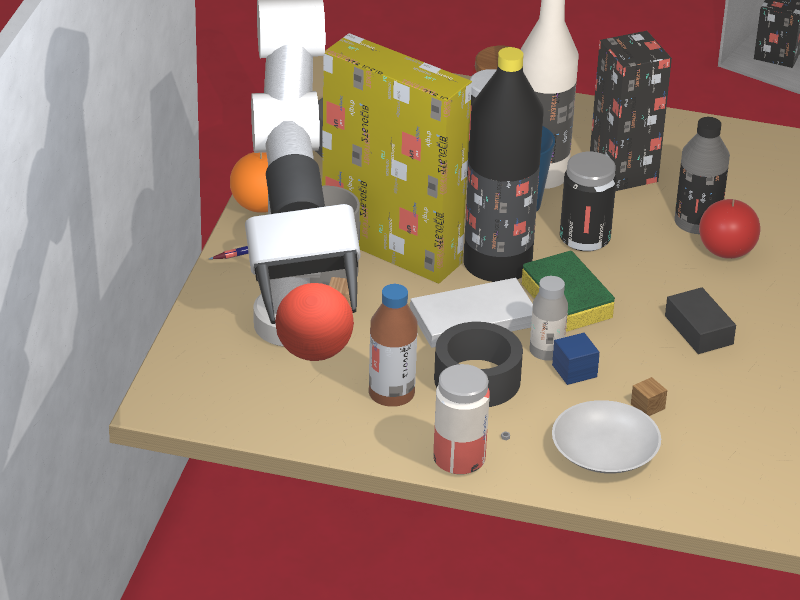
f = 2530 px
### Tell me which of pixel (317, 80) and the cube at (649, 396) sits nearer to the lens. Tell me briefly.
Closer: the cube at (649, 396)

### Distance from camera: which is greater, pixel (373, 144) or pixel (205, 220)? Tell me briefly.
Pixel (205, 220), I'd say.

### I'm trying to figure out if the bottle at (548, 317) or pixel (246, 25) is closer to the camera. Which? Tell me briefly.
The bottle at (548, 317), I think.

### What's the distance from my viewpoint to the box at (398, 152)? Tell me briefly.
10.2 ft.

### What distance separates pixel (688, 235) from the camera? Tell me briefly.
Maybe 10.7 ft.

